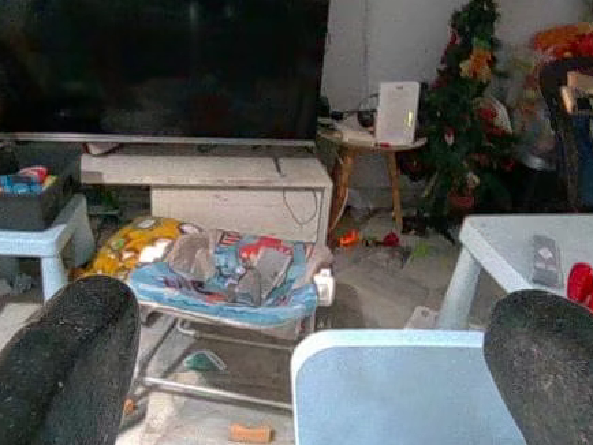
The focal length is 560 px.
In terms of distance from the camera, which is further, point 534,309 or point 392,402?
point 392,402

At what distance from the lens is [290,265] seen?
4.586ft

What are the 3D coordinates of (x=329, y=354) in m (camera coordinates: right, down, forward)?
(0.028, 0.111, 0.465)

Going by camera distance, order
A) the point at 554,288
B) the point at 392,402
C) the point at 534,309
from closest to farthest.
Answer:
the point at 534,309
the point at 392,402
the point at 554,288

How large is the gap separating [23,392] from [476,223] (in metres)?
1.133

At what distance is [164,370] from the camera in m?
1.274

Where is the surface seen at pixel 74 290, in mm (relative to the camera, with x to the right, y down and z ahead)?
(-38, 11, 92)

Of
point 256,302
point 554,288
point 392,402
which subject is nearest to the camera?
point 392,402

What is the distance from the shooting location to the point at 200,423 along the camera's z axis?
115.0cm

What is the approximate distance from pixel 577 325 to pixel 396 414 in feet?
1.419

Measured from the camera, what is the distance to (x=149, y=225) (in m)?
1.544

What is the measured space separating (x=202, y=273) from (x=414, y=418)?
907mm

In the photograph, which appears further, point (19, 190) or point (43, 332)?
point (19, 190)

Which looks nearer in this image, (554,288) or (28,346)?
(28,346)

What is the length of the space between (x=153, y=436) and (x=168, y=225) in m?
0.617

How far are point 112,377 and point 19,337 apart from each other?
0.046 ft

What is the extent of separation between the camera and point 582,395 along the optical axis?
0.237 feet

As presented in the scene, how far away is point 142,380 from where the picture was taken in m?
1.207

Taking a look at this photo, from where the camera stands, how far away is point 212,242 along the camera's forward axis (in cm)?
145.8

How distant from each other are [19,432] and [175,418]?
118.9 centimetres

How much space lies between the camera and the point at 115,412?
0.273 feet

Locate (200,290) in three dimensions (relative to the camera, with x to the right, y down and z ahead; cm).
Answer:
(-21.5, 15.0, 122.4)

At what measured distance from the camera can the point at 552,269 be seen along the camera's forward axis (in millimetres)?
937
